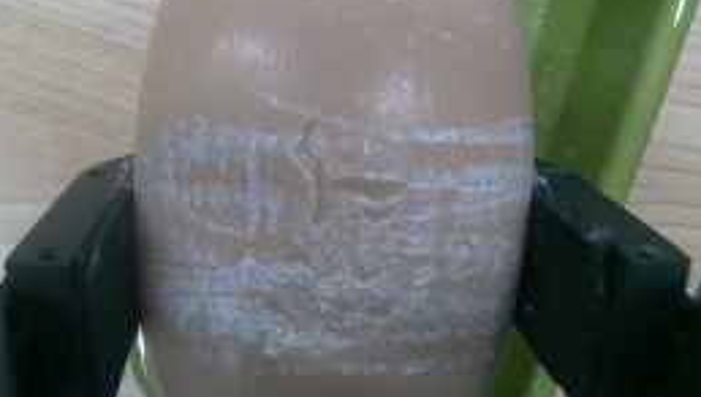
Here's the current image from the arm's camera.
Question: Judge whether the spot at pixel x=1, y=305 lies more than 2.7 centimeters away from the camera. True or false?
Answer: True.

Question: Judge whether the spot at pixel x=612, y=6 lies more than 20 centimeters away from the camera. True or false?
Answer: False.

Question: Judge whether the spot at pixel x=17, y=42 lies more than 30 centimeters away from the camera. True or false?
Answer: False.

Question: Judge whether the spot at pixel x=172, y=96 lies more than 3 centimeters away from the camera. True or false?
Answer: True.

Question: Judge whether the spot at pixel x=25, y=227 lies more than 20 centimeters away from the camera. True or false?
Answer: False.

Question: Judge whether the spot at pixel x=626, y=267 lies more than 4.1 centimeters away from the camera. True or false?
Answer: True.

